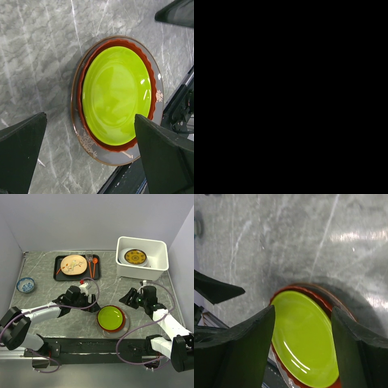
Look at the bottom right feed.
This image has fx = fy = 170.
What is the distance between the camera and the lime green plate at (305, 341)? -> 26.2 centimetres.
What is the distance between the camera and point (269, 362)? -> 40.6 centimetres.
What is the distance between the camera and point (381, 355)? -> 4.5 centimetres.
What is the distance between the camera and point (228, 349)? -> 7.0 centimetres.
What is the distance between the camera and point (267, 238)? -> 32.8 centimetres.
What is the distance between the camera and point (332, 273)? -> 22.5 centimetres.
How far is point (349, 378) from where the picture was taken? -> 8.2 centimetres.
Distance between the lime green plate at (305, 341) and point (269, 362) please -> 18.5 centimetres.
